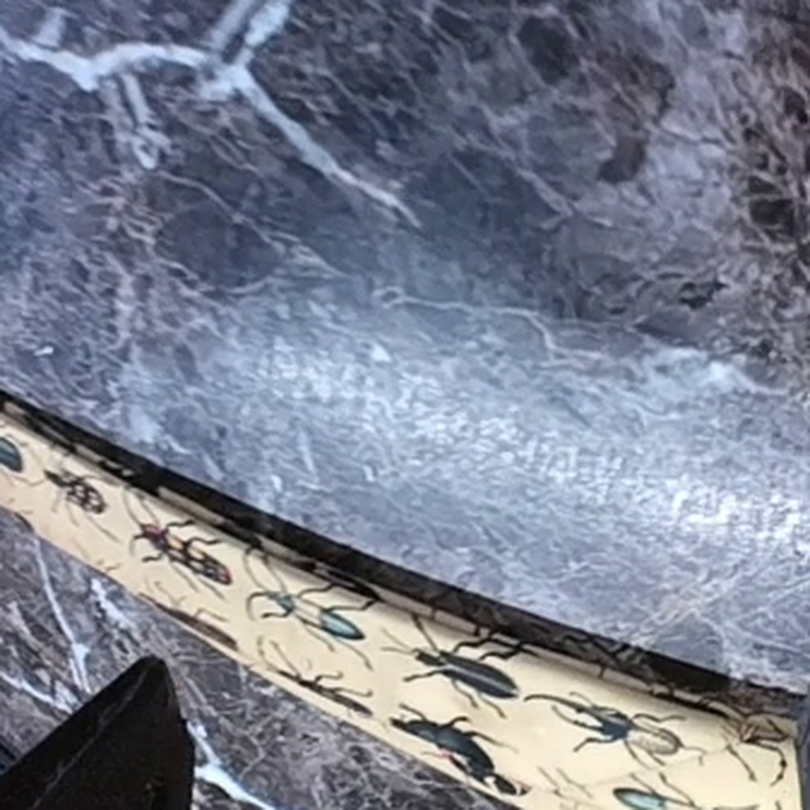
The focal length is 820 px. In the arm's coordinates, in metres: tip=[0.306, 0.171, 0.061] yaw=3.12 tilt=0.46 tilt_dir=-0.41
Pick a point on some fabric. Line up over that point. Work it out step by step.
Fabric: at (676, 775)
Where the gripper would land: (614, 528)
Gap right in the image ≈ 0.019 m
Gap up in the image ≈ -0.047 m
Image right, in the arm's axes = (cos(yaw), sin(yaw)) = (cos(3.12), sin(3.12)) = (-1.000, 0.022)
Image up, in the arm's axes = (-sin(yaw), cos(yaw)) = (-0.022, -1.000)
Move = gap right × image right + gap up × image up = 0.019 × (-1.000, 0.022) + (-0.047) × (-0.022, -1.000) = (-0.018, 0.047) m
Target = tip + move = (0.306, 0.171) + (-0.018, 0.047) = (0.288, 0.218) m
Length of the move = √((-0.018)² + 0.047²) = 0.050 m
Lined up already (within 0.02 m)? 0.050 ≥ 0.02, so no
